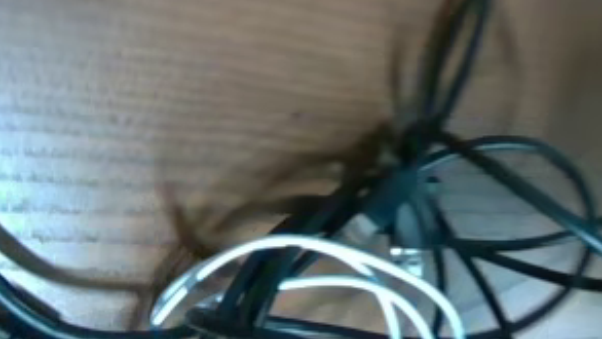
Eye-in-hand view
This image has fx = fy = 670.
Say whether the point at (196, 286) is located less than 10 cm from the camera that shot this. nope
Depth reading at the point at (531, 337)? 36.1 cm
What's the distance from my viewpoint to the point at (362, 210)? 22.3 cm
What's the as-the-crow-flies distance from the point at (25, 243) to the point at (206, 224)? 5.3 cm
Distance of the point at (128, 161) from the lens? 19.1 cm
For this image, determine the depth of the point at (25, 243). 18.6 cm
